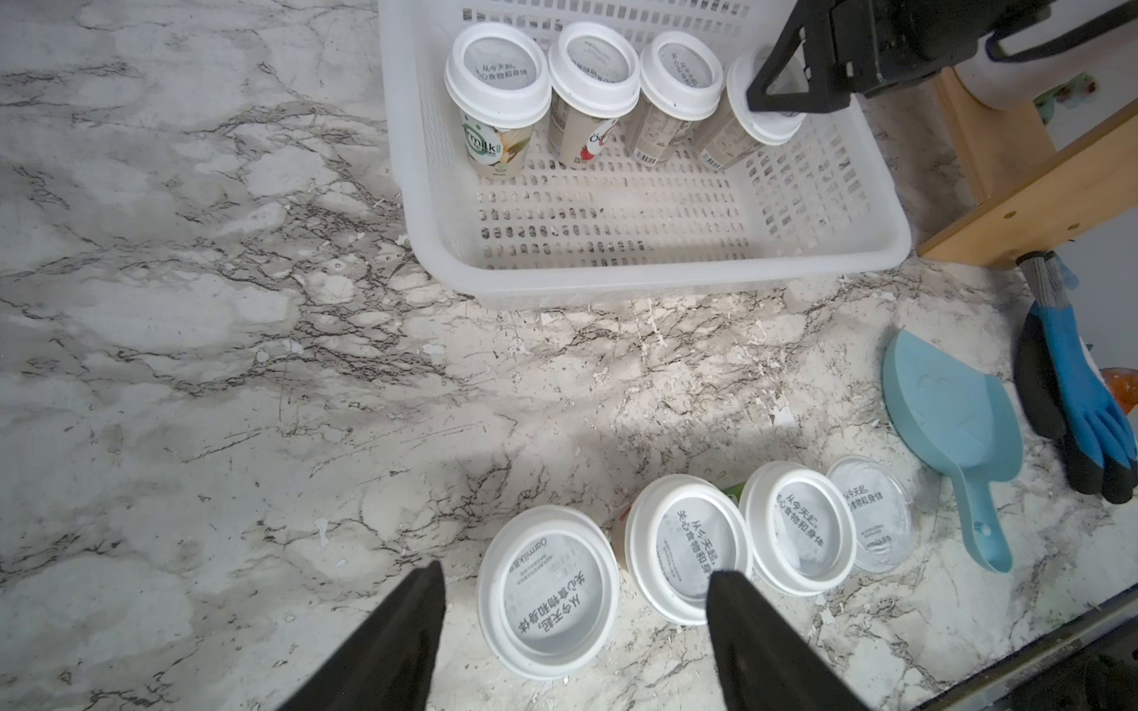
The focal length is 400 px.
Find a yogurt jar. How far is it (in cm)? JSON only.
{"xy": [495, 75], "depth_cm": 27.0}
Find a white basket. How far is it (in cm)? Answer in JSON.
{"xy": [614, 230], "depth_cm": 35.2}
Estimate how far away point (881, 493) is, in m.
0.268
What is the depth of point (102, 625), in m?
0.202
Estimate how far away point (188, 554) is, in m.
0.219
